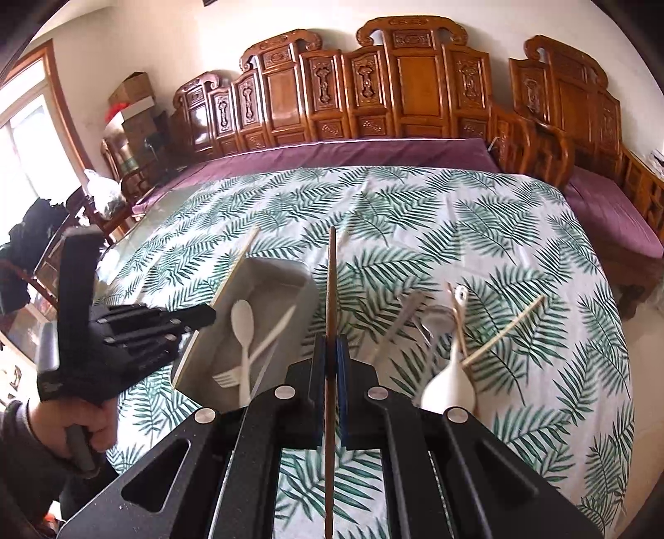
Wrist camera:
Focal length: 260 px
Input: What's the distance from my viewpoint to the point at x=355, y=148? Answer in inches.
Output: 39.3 inches
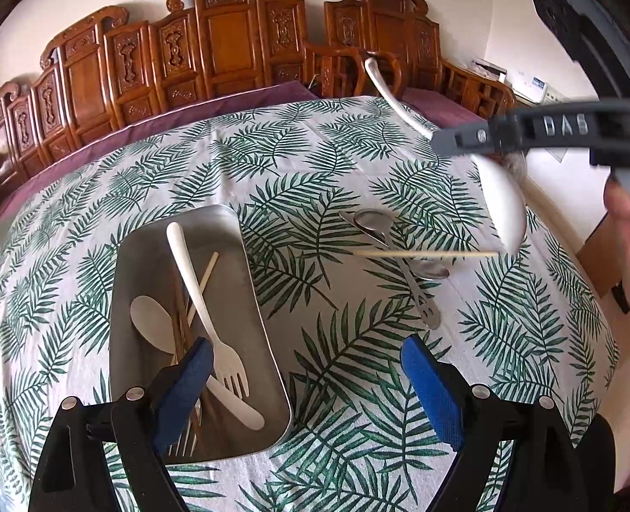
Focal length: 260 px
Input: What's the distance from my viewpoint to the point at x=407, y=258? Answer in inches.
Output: 10.6 inches
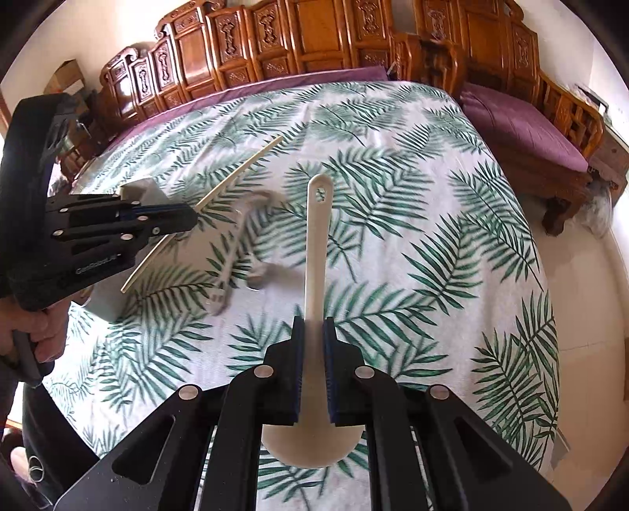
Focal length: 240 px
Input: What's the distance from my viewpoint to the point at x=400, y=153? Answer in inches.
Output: 11.4 inches
